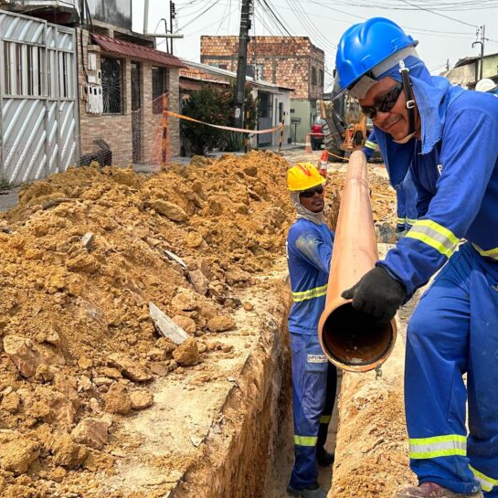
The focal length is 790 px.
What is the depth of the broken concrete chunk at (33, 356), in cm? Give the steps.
Edge pixels: (2, 341), (65, 363)
Real size ≈ 35.1 cm
Apparent size = √((65 - 2)² + (363 - 341)²) = 67 px
Distance from the camera = focal length · real size / apparent size = 790 · 35.1 / 67 = 413.9 cm
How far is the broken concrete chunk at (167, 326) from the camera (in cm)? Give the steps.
Edge pixels: (148, 305), (187, 340)
Real size ≈ 36.4 cm
Apparent size = √((187 - 148)² + (340 - 305)²) = 52 px
Distance from the camera = focal length · real size / apparent size = 790 · 36.4 / 52 = 553.0 cm
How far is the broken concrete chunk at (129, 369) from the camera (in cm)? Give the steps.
Edge pixels: (107, 356), (151, 379)
Real size ≈ 30.0 cm
Apparent size = √((151 - 107)² + (379 - 356)²) = 50 px
Distance from the camera = focal length · real size / apparent size = 790 · 30.0 / 50 = 474.0 cm
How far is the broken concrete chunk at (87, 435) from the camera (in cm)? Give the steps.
Edge pixels: (71, 434), (109, 434)
Real size ≈ 18.4 cm
Apparent size = 109 - 71 = 38 px
Distance from the camera = focal length · real size / apparent size = 790 · 18.4 / 38 = 382.5 cm
